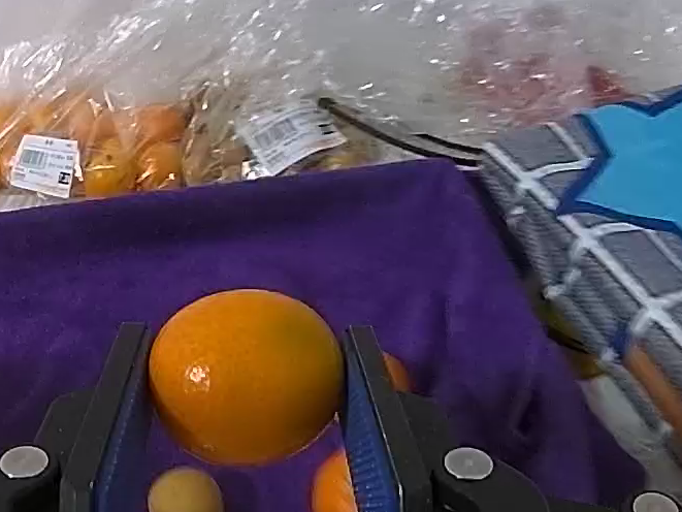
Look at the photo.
Q1. is the large orange located at x=248, y=375 more than 60 millimeters across
[a] Yes
[b] No
A1. [b] No

Q2. Which horizontal direction should the small yellowish fruit located at x=186, y=502 be moved so that it is in the centre of the image, not off to one side?
[a] left
[b] right
A2. [b] right

Q3. Toward the large orange located at x=248, y=375: does the small yellowish fruit located at x=186, y=502 go closer to the camera or farther from the camera?
[a] closer
[b] farther
A3. [a] closer

